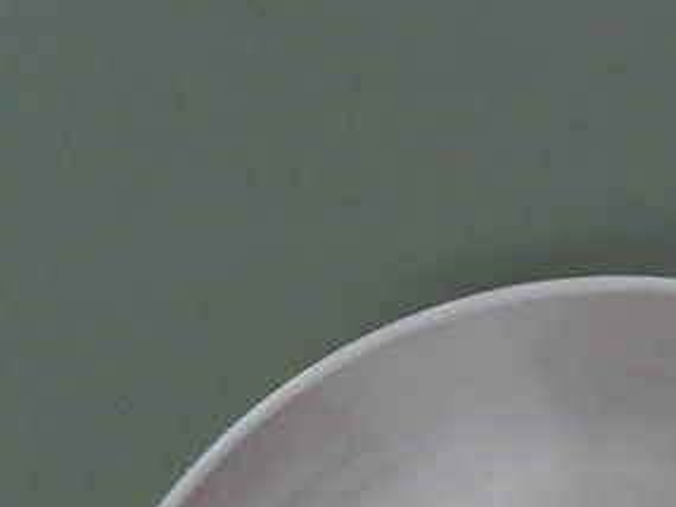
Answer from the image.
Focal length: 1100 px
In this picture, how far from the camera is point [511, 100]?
That's 9.1 in.
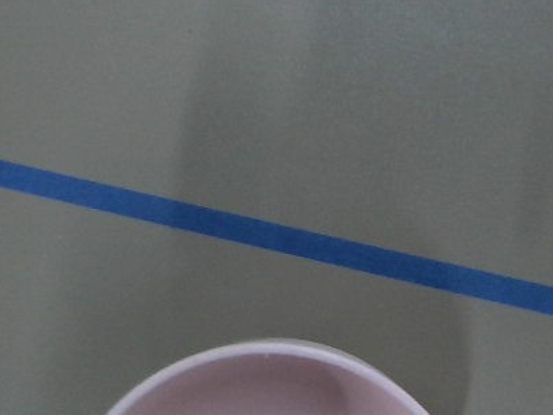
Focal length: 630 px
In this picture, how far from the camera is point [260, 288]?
That's 9.4 in.
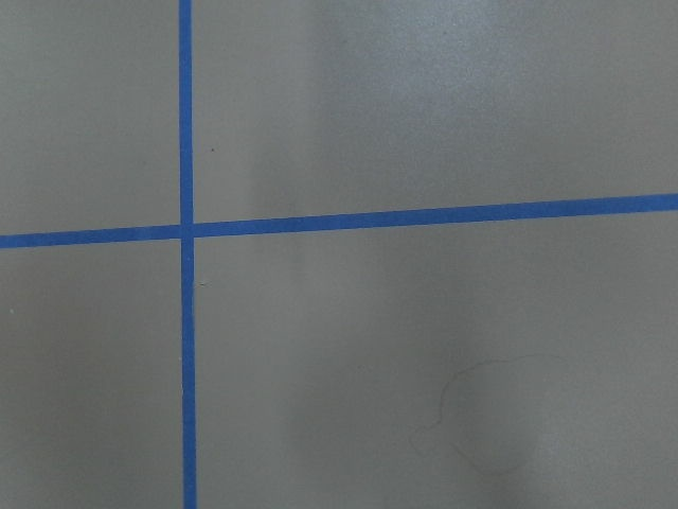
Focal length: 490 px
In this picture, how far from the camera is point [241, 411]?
That's 13.4 in.
